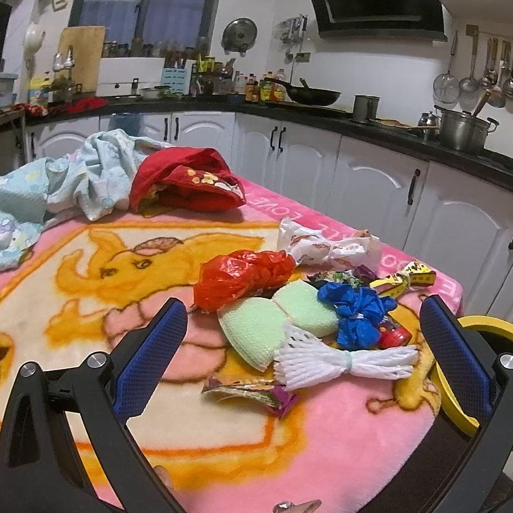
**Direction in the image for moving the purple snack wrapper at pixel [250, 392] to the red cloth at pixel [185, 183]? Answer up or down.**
Up

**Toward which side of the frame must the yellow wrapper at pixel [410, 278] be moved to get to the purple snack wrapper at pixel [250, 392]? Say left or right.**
Left

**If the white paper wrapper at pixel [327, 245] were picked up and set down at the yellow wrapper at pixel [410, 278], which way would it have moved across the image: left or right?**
Right

